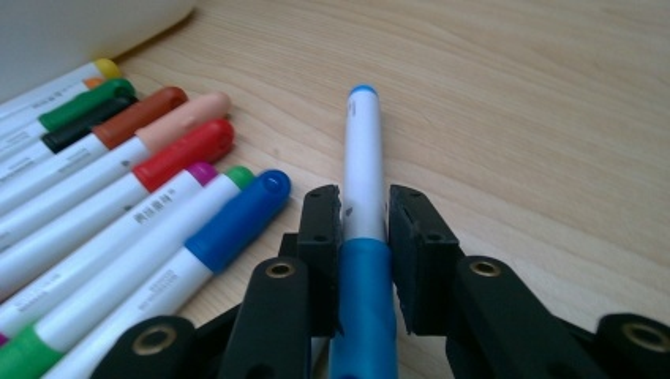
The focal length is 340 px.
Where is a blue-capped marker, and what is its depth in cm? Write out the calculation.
Pixel: (215, 245)
Endpoints: (159, 269), (187, 299)
Size in pixels = sqrt((187 - 159)**2 + (299 - 269)**2) = 41 px
Actual size ~ 1.5 cm
Distance = focal length * actual size / size in pixels = 340 * 1.5 / 41 = 12.4 cm
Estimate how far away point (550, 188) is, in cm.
14.1
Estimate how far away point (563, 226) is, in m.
0.131
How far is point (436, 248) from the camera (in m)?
0.070
